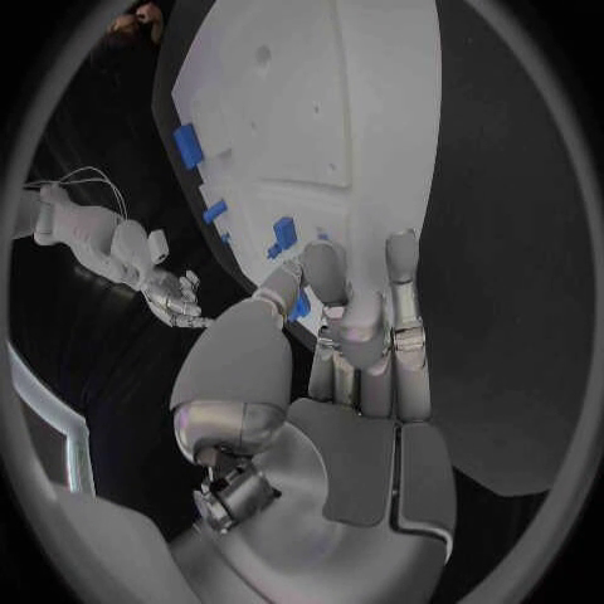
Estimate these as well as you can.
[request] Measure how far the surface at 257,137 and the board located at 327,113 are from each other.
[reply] Looks like 3.3 inches.
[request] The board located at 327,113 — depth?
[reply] Roughly 3.1 inches.
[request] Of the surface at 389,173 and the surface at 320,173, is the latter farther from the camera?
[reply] yes
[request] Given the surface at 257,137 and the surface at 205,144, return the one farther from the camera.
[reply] The surface at 205,144 is more distant.
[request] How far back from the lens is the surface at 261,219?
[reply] Looks like 8.8 inches.
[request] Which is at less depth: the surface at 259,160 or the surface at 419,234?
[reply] That's the surface at 419,234.
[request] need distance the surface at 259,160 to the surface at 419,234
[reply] About 6.1 inches.
